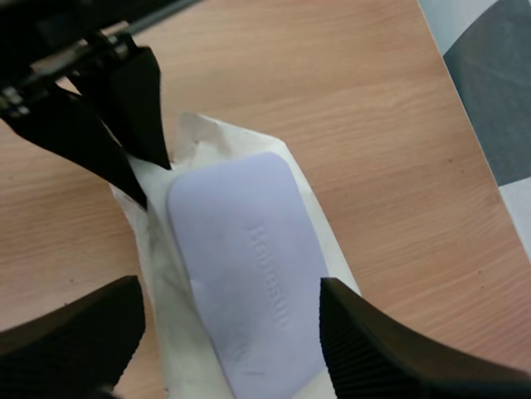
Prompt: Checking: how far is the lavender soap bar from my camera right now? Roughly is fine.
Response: 151 mm

